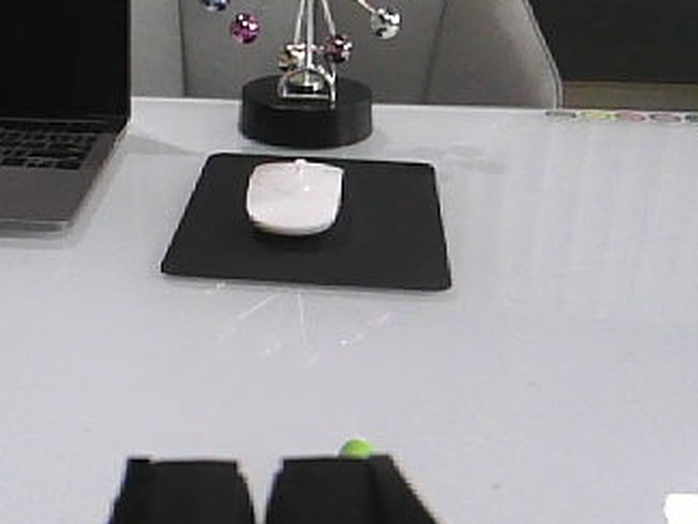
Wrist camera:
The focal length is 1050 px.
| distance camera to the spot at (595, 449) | 46.0 centimetres |
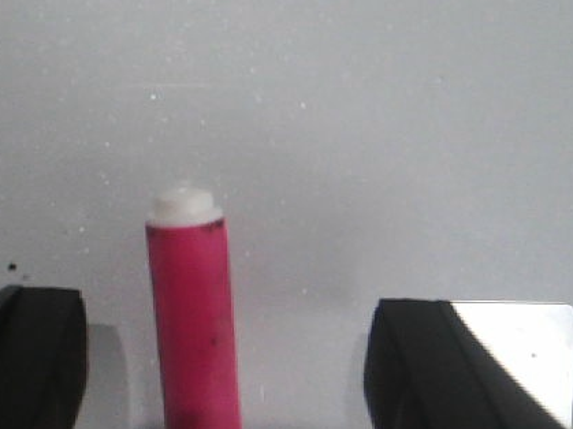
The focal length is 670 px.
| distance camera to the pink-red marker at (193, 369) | 13.7 centimetres |
